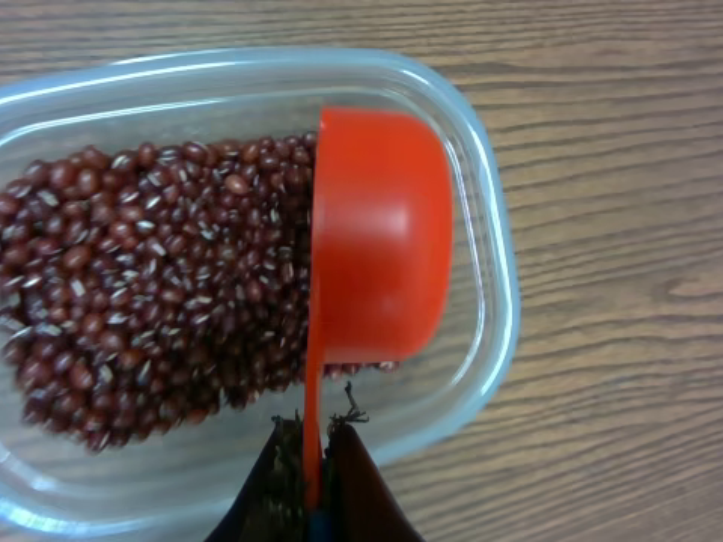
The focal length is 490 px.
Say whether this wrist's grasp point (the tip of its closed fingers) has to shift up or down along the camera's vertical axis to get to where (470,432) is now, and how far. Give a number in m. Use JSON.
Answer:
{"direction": "down", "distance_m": 0.039}

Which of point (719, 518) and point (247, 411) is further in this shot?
point (719, 518)

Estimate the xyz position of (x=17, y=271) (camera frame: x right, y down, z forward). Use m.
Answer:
(-0.098, 0.000, 0.131)

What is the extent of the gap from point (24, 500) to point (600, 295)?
263 mm

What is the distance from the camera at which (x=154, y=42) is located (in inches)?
7.30

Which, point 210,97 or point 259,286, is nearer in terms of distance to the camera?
point 259,286

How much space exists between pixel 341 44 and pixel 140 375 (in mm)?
155

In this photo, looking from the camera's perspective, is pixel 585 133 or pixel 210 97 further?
pixel 585 133

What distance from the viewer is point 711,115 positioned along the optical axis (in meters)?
0.269

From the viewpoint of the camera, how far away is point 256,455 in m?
0.197

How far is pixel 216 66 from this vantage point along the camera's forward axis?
188 mm

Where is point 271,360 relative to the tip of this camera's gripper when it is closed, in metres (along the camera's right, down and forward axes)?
(-0.025, -0.003, 0.078)

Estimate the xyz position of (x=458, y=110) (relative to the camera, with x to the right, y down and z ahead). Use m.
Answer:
(0.042, -0.071, 0.219)

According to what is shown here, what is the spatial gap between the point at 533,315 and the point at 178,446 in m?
0.167

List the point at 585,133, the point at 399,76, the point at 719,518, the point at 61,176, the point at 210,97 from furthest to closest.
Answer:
1. the point at 719,518
2. the point at 585,133
3. the point at 399,76
4. the point at 210,97
5. the point at 61,176

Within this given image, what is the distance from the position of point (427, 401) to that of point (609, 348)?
0.326 ft

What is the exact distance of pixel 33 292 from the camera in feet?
0.437

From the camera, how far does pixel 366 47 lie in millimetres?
212

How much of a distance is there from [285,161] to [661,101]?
0.209 metres

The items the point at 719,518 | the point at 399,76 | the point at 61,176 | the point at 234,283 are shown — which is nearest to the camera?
the point at 61,176

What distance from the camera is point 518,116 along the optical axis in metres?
0.234

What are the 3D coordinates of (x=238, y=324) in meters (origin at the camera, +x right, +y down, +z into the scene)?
(-0.041, 0.018, 0.162)

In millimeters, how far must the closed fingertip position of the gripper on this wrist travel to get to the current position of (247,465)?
118

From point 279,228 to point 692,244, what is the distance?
0.223m

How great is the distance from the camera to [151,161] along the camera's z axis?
148mm

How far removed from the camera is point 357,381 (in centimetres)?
21.1

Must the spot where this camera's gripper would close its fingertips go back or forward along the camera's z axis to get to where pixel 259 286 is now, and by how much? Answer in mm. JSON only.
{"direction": "forward", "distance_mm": 69}
